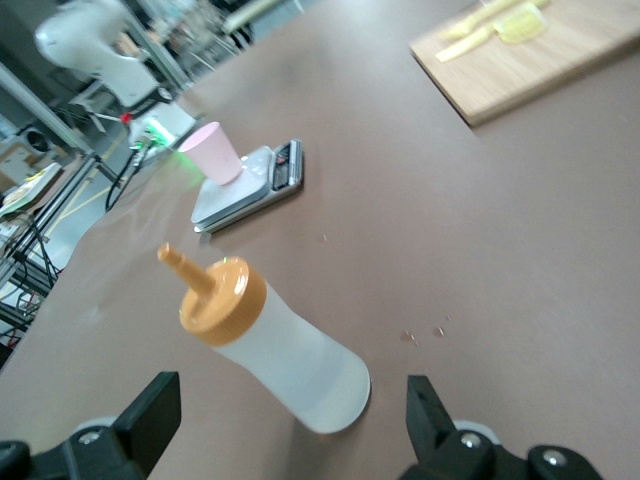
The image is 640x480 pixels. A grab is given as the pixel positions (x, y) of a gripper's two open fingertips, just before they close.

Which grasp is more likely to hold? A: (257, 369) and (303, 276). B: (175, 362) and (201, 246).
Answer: B

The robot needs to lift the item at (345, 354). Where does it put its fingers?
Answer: [[168, 330], [224, 245]]

